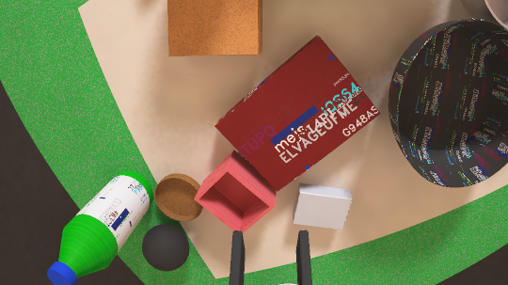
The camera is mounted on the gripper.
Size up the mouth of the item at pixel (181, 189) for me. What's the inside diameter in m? 0.066 m
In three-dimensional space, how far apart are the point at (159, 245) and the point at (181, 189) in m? 0.080 m
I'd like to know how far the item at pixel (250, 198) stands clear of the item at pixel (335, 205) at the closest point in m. 0.027 m
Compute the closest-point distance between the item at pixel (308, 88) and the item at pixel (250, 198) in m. 0.008 m
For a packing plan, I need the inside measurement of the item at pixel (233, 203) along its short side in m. 0.052 m
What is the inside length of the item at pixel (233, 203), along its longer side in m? 0.063 m
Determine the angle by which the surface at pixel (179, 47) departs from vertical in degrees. 90 degrees
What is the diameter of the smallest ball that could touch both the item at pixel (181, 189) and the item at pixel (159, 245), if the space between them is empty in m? 0.009 m
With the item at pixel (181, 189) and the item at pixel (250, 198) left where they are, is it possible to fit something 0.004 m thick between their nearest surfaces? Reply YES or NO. YES
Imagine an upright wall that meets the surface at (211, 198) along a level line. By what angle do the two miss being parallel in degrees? 0 degrees
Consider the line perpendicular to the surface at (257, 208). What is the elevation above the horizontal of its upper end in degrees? 1 degree
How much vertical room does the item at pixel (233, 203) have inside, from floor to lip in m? 0.042 m
